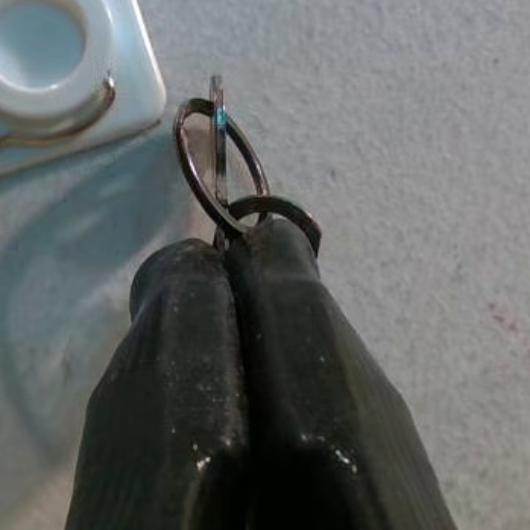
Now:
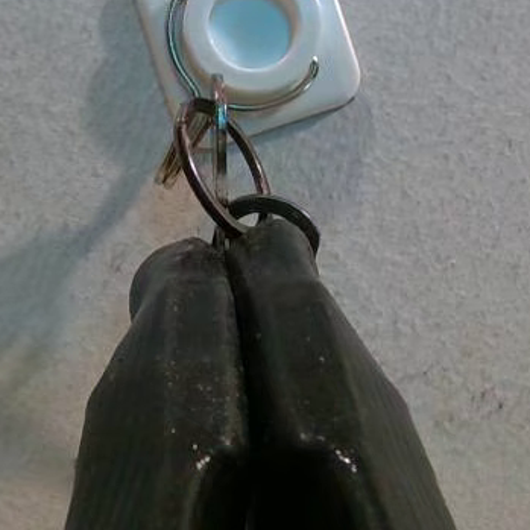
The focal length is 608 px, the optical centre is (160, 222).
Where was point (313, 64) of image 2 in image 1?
[107, 85]
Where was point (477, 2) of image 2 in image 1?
[298, 17]
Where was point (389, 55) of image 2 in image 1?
[201, 73]
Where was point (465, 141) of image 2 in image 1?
[284, 170]
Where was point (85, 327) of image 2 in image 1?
out of view
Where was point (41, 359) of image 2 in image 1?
out of view
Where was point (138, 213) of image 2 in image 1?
out of view
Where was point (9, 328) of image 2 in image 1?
out of view
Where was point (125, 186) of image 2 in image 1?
out of view
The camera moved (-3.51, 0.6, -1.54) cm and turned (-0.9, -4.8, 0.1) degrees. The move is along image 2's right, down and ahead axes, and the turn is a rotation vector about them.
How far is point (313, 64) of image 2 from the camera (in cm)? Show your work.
Same point in image 1: (107, 85)
Lens distortion: small
Without the rotation = (107, 85) rotated by (0.9, 4.8, -0.1) degrees = (158, 76)
Disparity in x = 158 − 313 = -155 px
Pixels from centre = 158 − 160 = -2 px
Depth = (focal length × move right − pixels from centre × move ahead) / disparity = (608 × (-3.51) − (-2) × (-1.54)) / (-155) = (-2134.08 − 3.08) / (-155) = -2137.16 / (-155) = 13.8 cm
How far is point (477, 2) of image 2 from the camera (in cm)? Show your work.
Same point in image 1: (298, 17)
Lens distortion: small
Without the rotation = (298, 17) rotated by (0.9, 4.8, -0.1) degrees = (353, 1)
Disparity in x = 353 − 477 = -124 px
Pixels from centre = 353 − 160 = 193 px
Depth = (focal length × move right − pixels from centre × move ahead) / disparity = (608 × (-3.51) − 193 × (-1.54)) / (-124) = (-2134.08 − (-297.22)) / (-124) = -1836.86 / (-124) = 14.8 cm
